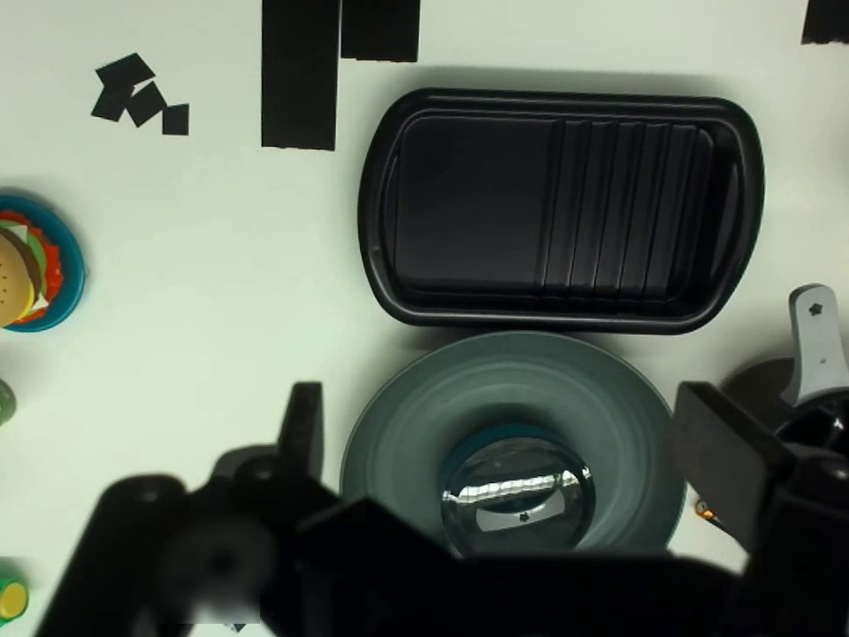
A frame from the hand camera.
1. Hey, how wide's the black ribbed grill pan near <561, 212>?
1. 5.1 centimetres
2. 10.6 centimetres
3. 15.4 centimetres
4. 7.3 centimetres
3. 15.4 centimetres
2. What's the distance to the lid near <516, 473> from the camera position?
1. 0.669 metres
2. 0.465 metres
2. 0.465 metres
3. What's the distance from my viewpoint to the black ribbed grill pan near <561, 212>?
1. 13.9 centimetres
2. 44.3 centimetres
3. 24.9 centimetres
2. 44.3 centimetres
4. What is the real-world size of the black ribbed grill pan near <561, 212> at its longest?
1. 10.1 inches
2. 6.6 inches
1. 10.1 inches
